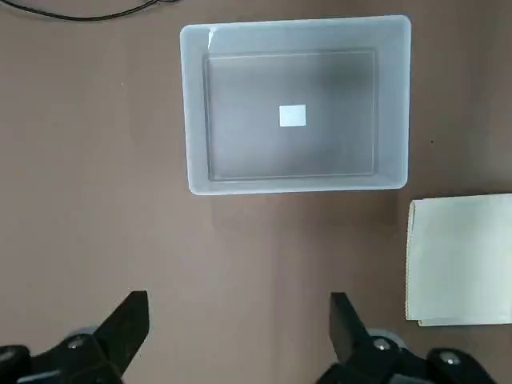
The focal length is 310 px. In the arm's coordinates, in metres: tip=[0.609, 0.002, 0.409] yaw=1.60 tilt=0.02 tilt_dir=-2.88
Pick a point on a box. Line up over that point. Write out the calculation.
Box: at (296, 105)
Where the gripper would land: (257, 200)
Gap right in the image: about 0.068 m
Gap up in the image: about 0.168 m
Image right, in the arm's axes = (cos(yaw), sin(yaw)) = (cos(1.60), sin(1.60)) = (-0.029, 1.000)
Image up, in the arm's axes = (-sin(yaw), cos(yaw)) = (-1.000, -0.029)
Move = gap right * image right + gap up * image up = 0.068 * (-0.029, 1.000) + 0.168 * (-1.000, -0.029) = (-0.170, 0.063) m
New position = tip + move = (0.609, 0.002) + (-0.170, 0.063) = (0.439, 0.065) m
Length of the move = sqrt((-0.170)^2 + 0.063^2) = 0.181 m
Lined up before the move (within 0.02 m)? 0.181 >= 0.02, so no
